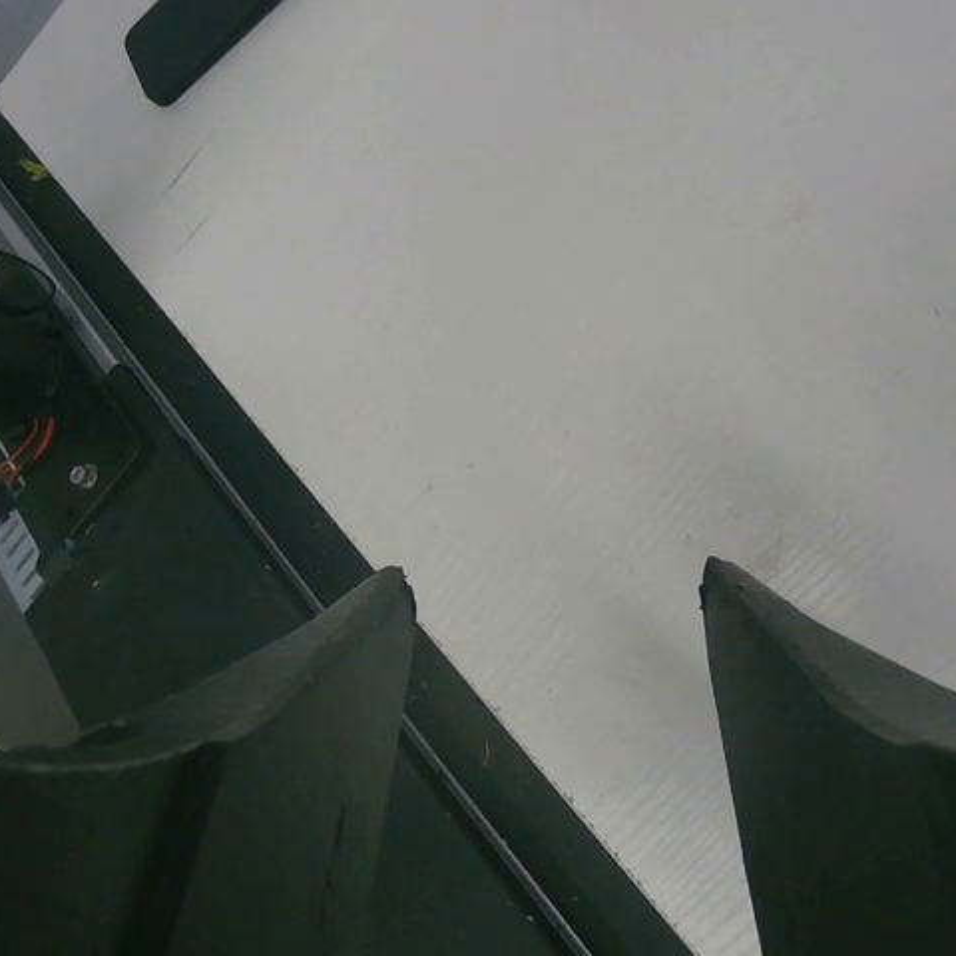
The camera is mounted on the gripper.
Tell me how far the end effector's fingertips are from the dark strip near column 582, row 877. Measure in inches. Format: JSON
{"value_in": 7.2}
